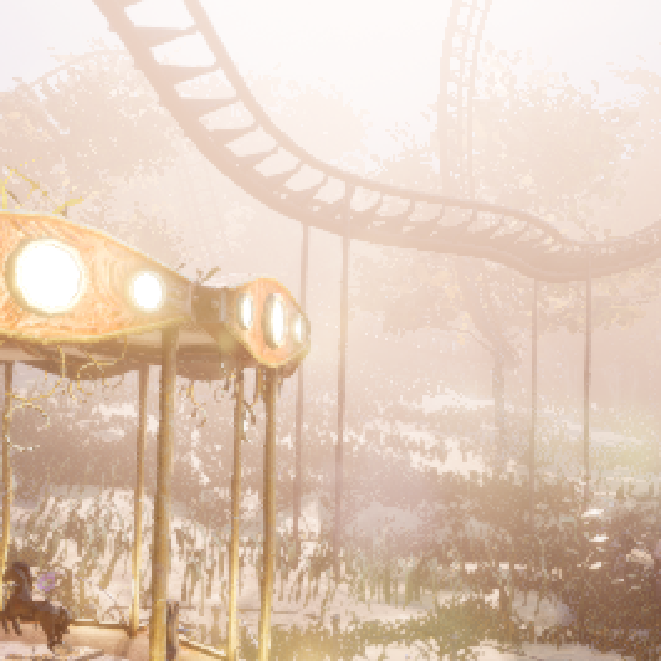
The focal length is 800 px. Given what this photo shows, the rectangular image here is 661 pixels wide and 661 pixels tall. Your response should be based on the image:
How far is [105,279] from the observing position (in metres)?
4.43

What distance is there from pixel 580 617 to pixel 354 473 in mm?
19244

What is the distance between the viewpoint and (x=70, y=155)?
35.7 m

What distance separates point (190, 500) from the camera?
87.5ft

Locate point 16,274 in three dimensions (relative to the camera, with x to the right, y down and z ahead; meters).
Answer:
(-1.52, -0.26, 4.02)

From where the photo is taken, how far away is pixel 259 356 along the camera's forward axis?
5.66 meters

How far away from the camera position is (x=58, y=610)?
9255mm

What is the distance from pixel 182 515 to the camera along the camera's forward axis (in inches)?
1024

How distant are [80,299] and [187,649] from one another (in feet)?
20.9

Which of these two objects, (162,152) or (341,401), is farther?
(162,152)

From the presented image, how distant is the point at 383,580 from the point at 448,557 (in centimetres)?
398

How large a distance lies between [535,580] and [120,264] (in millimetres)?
18177

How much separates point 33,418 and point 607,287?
94.3 feet

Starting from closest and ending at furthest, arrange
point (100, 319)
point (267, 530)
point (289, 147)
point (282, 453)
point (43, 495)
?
point (100, 319)
point (267, 530)
point (289, 147)
point (43, 495)
point (282, 453)

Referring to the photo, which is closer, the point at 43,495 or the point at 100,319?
the point at 100,319

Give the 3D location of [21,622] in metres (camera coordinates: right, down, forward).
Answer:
(-3.97, 3.81, 10.36)

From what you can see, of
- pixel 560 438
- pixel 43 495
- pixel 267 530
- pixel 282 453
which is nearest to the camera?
pixel 267 530

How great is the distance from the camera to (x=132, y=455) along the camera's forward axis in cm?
3045

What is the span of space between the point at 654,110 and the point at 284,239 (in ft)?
130

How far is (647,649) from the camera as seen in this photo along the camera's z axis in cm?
1290

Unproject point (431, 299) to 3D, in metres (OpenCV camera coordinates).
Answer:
(5.02, -1.40, 38.62)

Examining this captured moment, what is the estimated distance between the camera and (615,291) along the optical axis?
3977 centimetres
